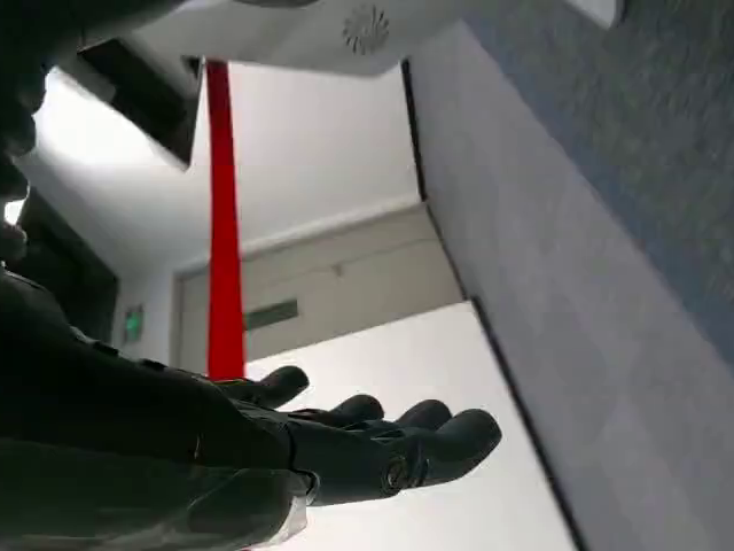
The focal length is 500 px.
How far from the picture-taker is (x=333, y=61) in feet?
2.83

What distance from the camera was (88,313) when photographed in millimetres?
3561

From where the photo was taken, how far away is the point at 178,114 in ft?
2.84

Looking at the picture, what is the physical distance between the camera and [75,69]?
0.74m
